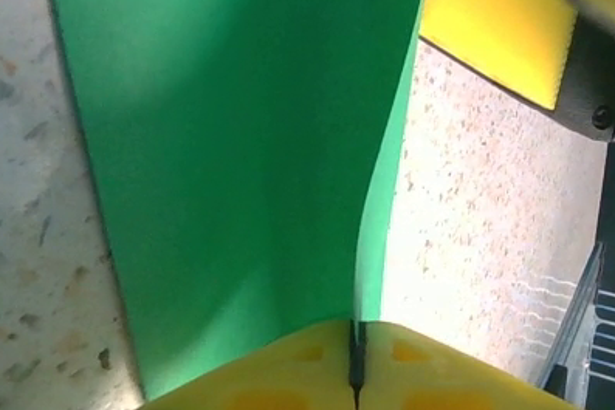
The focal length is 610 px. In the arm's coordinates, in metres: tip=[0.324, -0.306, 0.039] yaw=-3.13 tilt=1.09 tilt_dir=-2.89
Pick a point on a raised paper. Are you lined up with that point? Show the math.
Raised paper: pixel (226, 73)
Where the gripper would land if lowered straight down: (229, 311)
Offset right in the picture ≈ 0.002 m
Offset up in the picture ≈ 0.041 m
Picture right, in the arm's axes = (cos(yaw), sin(yaw)) = (cos(-3.13), sin(-3.13)) = (-1.000, -0.012)
Picture up, in the arm's axes = (-sin(yaw), cos(yaw)) = (0.012, -1.000)
Move = offset right · picture right + offset up · picture up = 0.002 · (-1.000, -0.012) + 0.041 · (0.012, -1.000) = (-0.002, -0.041) m
Target = tip + move = (0.324, -0.306) + (-0.002, -0.041) = (0.322, -0.347) m
Distance to move = √((-0.002)² + (-0.041)²) = 0.041 m
Lined up (within 0.02 m)? 0.041 ≥ 0.02, so no
